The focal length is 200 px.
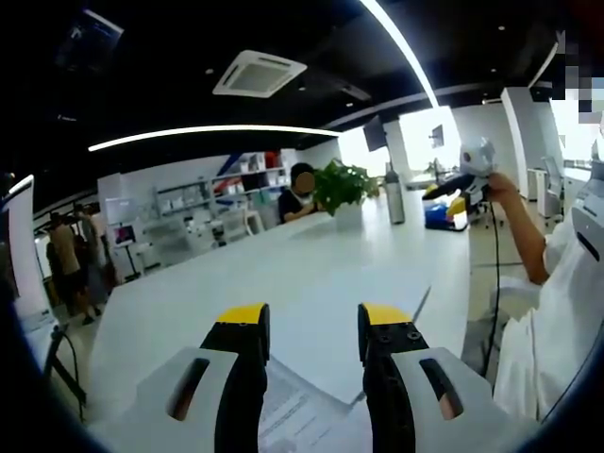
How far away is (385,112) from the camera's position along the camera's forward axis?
4.76 metres

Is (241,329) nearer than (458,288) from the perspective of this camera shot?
Yes

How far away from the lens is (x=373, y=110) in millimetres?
4857

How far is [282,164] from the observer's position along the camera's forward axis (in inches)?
252.04

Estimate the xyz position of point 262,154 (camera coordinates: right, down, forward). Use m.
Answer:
(-1.539, -2.153, 5.979)

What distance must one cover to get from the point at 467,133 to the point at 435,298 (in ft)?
17.97

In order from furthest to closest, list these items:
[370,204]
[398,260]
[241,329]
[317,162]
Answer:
1. [317,162]
2. [370,204]
3. [398,260]
4. [241,329]

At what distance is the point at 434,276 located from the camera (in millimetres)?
372

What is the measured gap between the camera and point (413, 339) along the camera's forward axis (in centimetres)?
6.5

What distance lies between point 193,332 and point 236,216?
2.82 meters

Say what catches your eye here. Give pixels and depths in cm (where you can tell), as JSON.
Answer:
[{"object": "printed sheet", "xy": [298, 409]}, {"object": "potted plant", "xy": [342, 188], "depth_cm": 88.5}, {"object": "white table", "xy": [283, 273], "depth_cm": 59.4}, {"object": "white shirt", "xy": [558, 310]}, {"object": "grey bottle", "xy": [394, 195], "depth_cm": 82.8}]

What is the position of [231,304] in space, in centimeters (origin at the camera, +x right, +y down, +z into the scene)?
(-19.9, 20.5, 44.2)

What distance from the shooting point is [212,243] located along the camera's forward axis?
8.507ft

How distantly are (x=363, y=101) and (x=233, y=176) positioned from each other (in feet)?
13.51

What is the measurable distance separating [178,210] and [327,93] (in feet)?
14.37

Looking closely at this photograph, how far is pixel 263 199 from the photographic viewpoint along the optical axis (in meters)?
4.35

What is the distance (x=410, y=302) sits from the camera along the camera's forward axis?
0.31 m

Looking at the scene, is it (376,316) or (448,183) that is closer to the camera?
(376,316)
